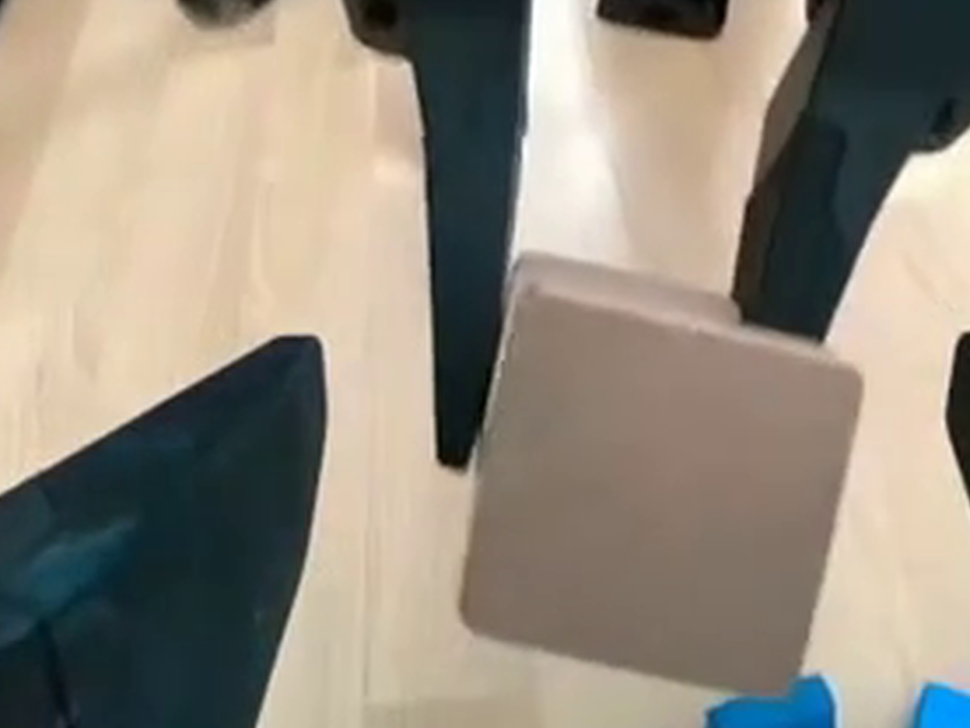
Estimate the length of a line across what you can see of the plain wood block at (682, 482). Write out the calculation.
Real size ~ 3.0 cm
Opposite edges: (486, 440), (835, 516)
Size in the image = sqrt((835 - 486)**2 + (516 - 440)**2) = 357 px
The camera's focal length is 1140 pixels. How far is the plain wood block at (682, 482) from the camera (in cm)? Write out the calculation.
Distance = focal length * real size / size in the image = 1140 * 3.0 / 357 = 9.6 cm
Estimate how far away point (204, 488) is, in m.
0.077
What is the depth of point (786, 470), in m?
0.095
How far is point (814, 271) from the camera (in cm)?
14.3
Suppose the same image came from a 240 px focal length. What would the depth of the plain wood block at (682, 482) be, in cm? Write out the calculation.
Distance = focal length * real size / size in the image = 240 * 3.0 / 357 = 2.0 cm
